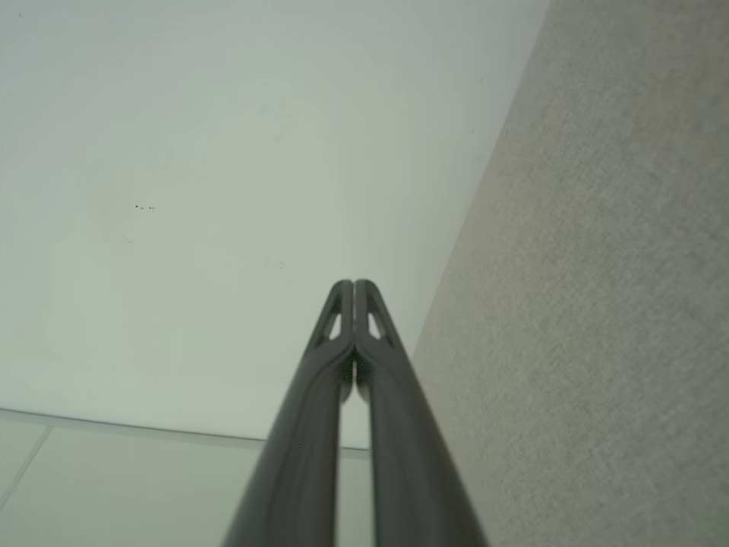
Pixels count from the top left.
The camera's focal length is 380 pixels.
the spot at x=657, y=73 distance from viewpoint - 16.9 cm
measured depth of the spot at x=26, y=166 - 53.5 cm
closest to lens, the spot at x=616, y=91 or the spot at x=642, y=468 - the spot at x=642, y=468
